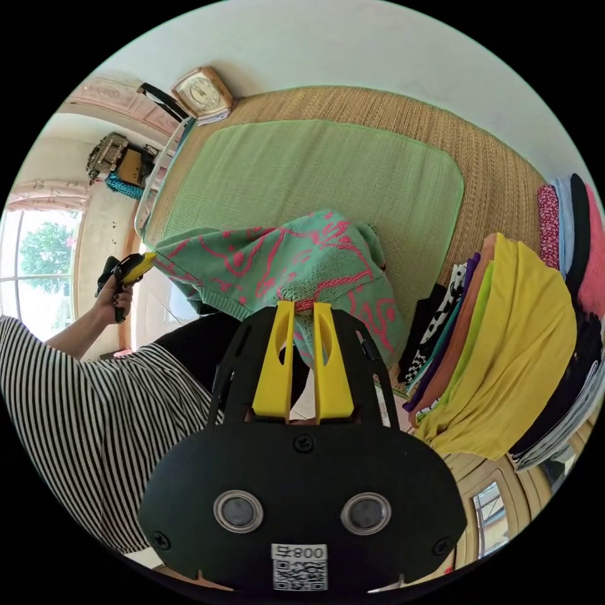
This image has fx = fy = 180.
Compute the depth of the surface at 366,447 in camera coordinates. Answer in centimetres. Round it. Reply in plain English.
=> The surface at 366,447 sits 4 centimeters from the camera.
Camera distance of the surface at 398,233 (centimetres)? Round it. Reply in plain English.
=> Along the camera's viewing axis, the surface at 398,233 is 36 centimeters out.
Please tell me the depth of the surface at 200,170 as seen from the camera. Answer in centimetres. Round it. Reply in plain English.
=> Seen from the camera, the surface at 200,170 lies at a depth of 56 centimeters.
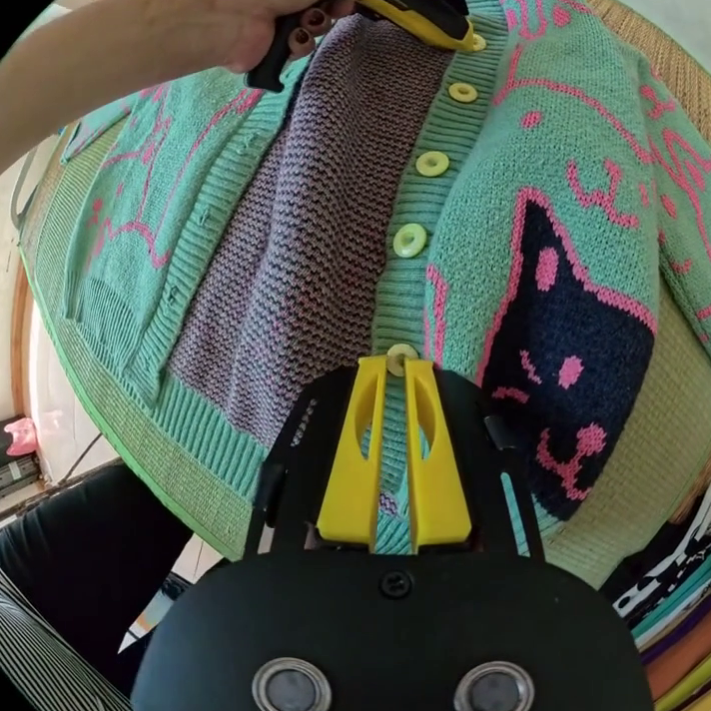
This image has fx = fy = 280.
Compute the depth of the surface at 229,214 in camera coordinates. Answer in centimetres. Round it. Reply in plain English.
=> The surface at 229,214 sits 19 centimeters from the camera.
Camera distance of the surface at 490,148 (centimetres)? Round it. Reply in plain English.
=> Along the camera's viewing axis, the surface at 490,148 is 12 centimeters out.
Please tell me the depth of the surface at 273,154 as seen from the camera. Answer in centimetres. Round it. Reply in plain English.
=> Seen from the camera, the surface at 273,154 lies at a depth of 18 centimeters.
